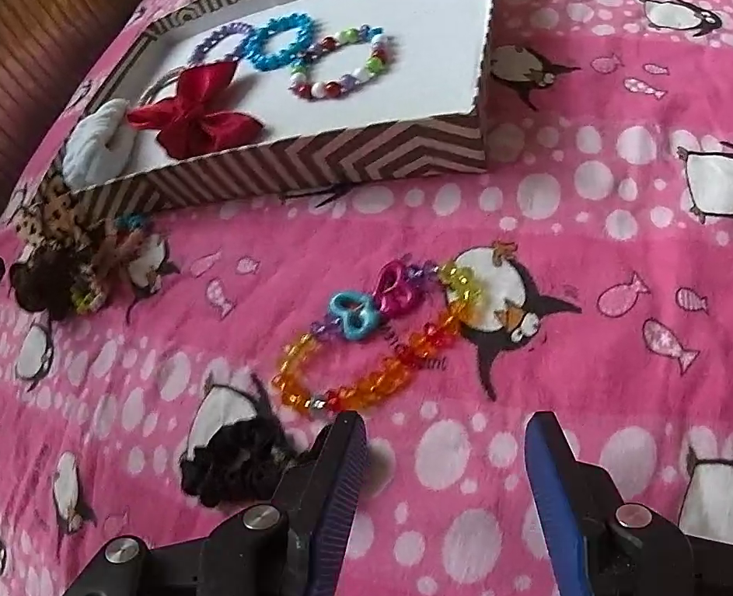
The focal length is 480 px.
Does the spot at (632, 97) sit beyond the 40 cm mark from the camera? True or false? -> false
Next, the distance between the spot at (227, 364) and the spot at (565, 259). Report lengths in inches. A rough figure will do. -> Around 6 in.
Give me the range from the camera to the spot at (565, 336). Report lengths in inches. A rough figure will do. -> Close to 6 in.
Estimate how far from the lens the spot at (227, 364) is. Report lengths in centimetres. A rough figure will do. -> Depth: 21 cm.
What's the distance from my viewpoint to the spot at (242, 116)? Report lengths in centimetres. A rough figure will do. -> The depth is 27 cm.
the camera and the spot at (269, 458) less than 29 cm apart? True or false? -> true
